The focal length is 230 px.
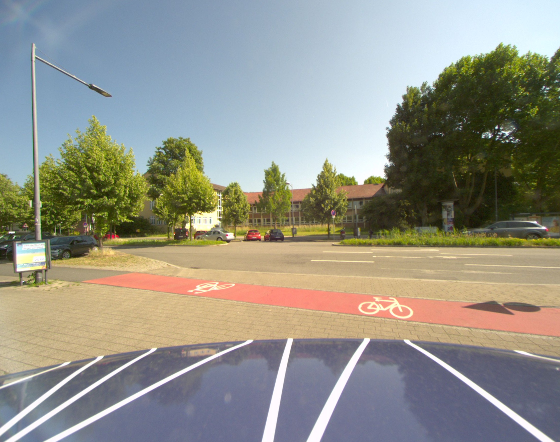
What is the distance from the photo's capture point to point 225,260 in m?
12.9

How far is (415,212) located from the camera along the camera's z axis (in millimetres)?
33352

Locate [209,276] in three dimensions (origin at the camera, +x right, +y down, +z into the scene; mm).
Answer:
(-2711, 2167, 8965)

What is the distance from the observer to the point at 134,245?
2303 cm

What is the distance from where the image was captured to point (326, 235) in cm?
3046

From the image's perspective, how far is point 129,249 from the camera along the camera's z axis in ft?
66.6

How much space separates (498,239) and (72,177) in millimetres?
25022

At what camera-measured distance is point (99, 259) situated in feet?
45.9

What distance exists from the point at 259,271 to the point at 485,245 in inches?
553

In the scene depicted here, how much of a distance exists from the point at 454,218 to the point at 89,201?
3504cm

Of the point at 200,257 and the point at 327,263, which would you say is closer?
the point at 327,263

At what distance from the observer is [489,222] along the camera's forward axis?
94.1 ft

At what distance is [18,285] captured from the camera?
25.7 feet

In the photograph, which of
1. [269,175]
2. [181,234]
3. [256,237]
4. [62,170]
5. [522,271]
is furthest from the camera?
[269,175]

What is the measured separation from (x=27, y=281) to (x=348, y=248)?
15.1 metres

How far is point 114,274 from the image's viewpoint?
961cm

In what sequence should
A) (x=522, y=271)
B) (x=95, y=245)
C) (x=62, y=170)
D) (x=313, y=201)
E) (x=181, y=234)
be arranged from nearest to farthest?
(x=522, y=271) < (x=62, y=170) < (x=95, y=245) < (x=313, y=201) < (x=181, y=234)

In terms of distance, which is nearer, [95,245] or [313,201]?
[95,245]

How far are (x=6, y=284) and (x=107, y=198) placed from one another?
24.0 ft

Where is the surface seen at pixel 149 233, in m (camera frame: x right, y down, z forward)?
(-26.28, 2.57, 47.44)

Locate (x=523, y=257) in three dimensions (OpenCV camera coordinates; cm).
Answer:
(1147, 169, 1008)

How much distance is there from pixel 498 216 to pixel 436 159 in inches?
425

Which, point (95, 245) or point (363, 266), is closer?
point (363, 266)
